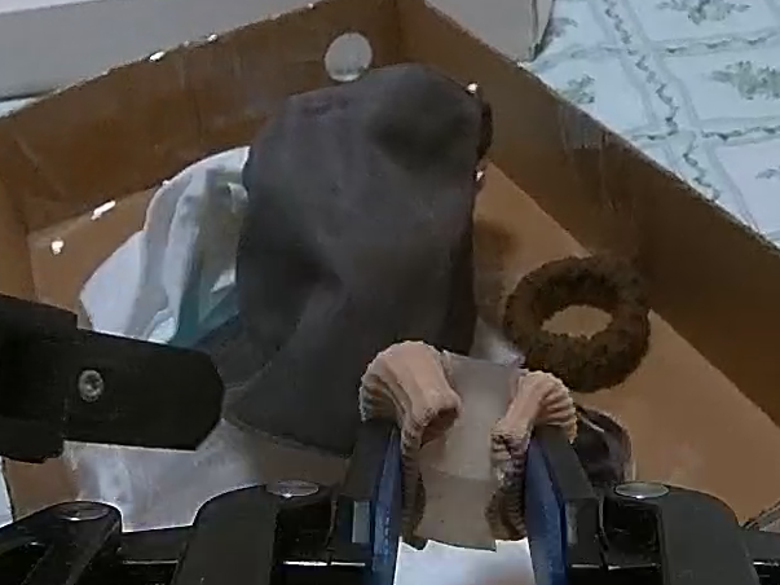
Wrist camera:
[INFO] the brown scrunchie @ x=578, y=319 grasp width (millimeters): 48
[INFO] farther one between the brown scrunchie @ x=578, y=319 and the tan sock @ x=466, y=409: brown scrunchie
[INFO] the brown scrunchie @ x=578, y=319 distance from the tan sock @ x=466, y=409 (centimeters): 20.4
